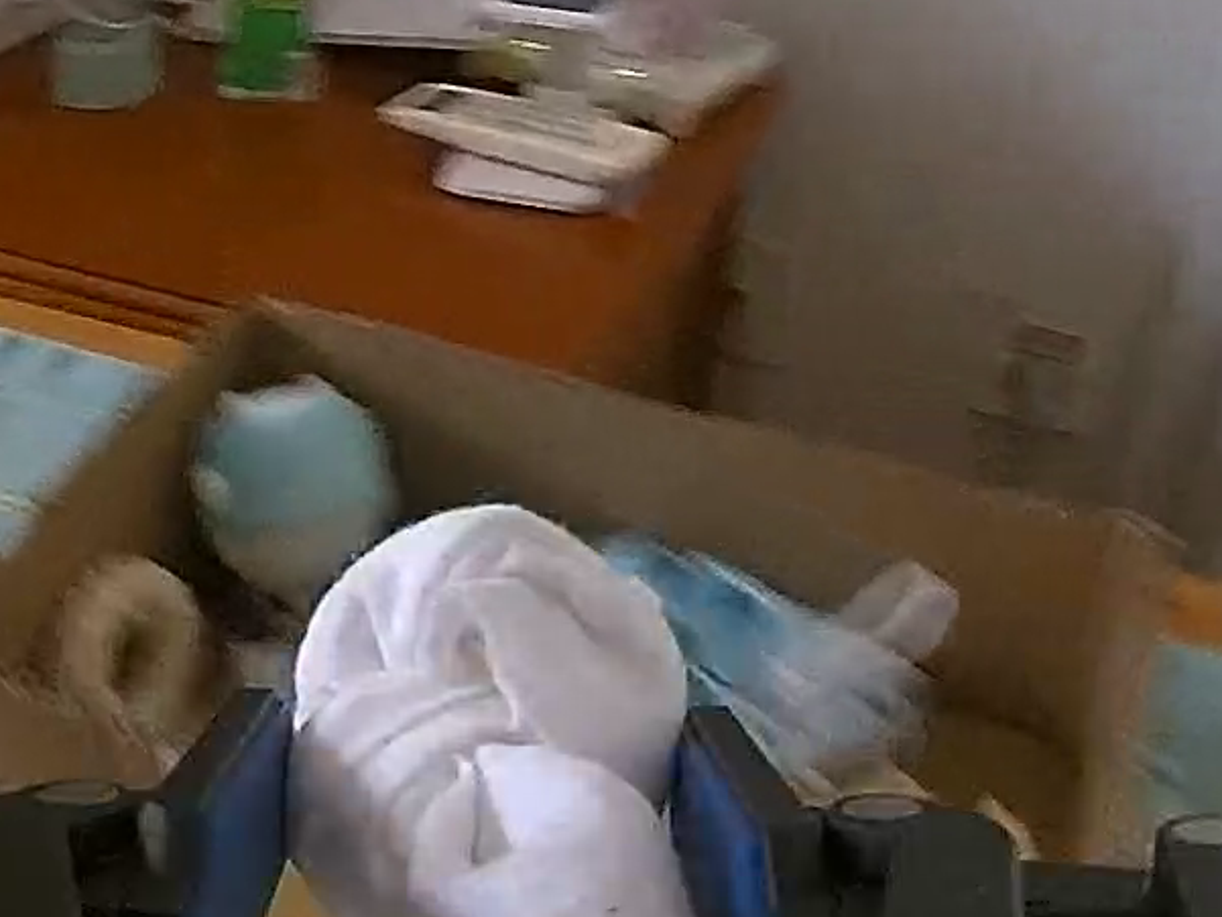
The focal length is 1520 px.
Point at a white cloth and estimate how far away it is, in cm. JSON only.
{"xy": [486, 682], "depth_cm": 12.9}
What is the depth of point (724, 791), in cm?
11.0
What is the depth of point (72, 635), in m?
0.30
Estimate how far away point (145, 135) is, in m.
0.76
